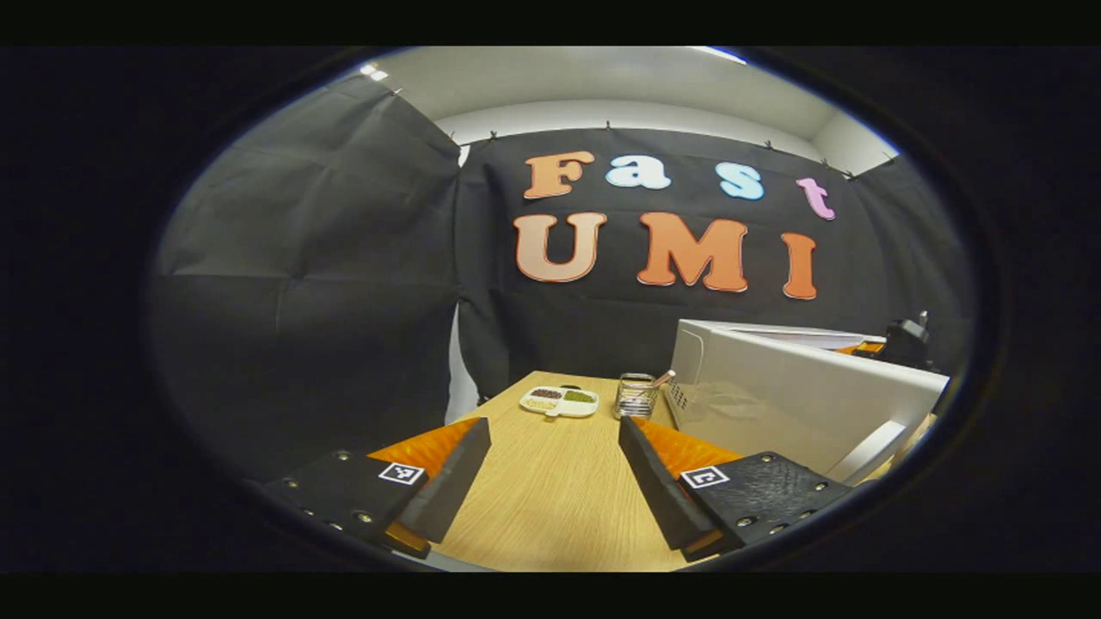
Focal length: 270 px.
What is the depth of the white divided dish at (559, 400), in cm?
64.1
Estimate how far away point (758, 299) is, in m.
0.757
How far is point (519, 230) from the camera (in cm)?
97.7
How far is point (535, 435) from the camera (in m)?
0.473
